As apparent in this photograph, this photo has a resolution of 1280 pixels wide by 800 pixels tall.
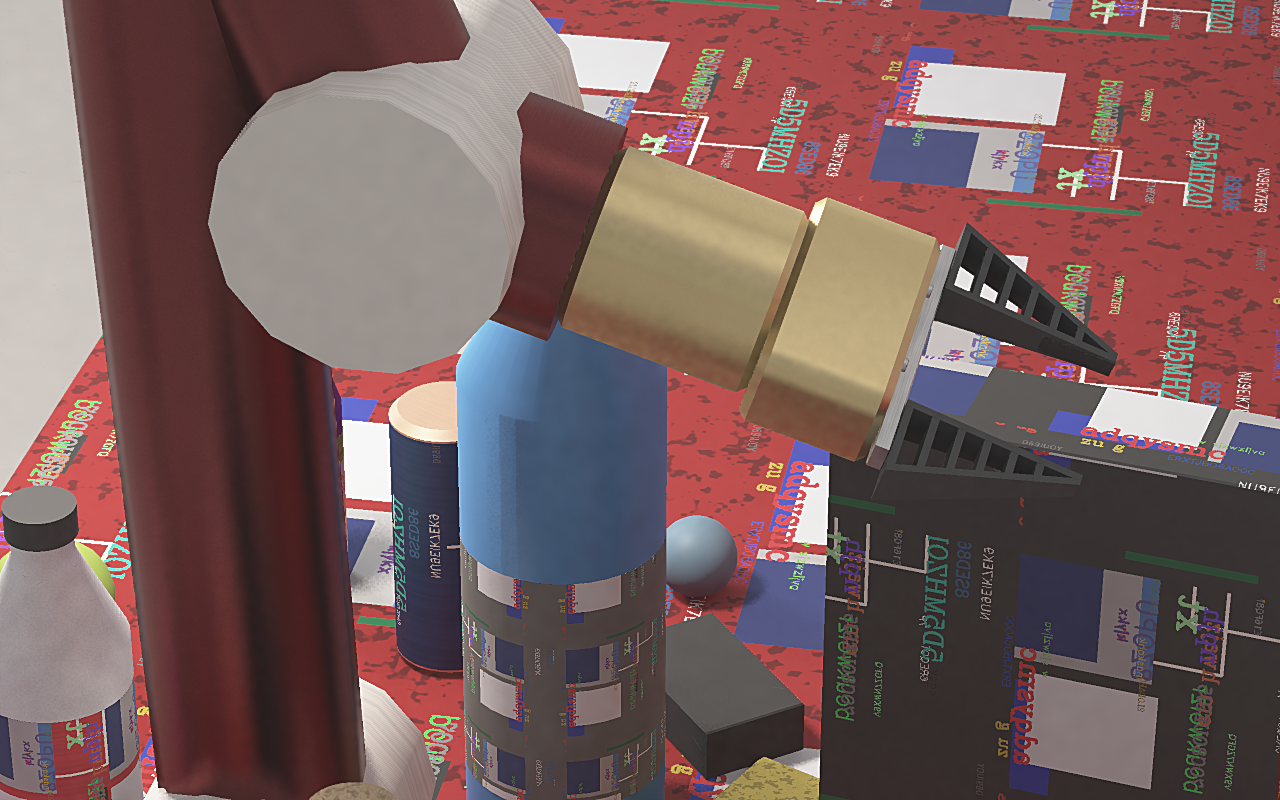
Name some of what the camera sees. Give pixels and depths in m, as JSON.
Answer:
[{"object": "ball", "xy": [699, 556], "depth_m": 1.824}, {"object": "bottle", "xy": [562, 567], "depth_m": 1.567}]

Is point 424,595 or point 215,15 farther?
point 424,595

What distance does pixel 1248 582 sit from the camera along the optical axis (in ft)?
4.610

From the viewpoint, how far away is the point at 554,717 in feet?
5.263

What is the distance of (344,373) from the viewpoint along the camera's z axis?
2.041m

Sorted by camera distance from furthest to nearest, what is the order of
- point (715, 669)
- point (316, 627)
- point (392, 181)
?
point (715, 669) → point (316, 627) → point (392, 181)

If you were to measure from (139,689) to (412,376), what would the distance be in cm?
32.0

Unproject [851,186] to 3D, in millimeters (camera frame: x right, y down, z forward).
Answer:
(125, -126, 2238)

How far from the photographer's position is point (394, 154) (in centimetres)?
126.4

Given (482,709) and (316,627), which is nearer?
(316,627)

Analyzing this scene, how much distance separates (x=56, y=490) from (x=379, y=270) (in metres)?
0.297

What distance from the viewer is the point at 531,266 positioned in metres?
1.295

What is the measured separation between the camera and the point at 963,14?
2455mm

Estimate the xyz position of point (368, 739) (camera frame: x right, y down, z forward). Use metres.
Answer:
(-0.107, 0.134, 1.496)

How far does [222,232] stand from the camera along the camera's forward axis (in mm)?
1293

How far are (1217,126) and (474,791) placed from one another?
2.798 ft

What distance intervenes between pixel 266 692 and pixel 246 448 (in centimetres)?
10.5

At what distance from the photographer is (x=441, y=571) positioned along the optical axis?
1.756 meters
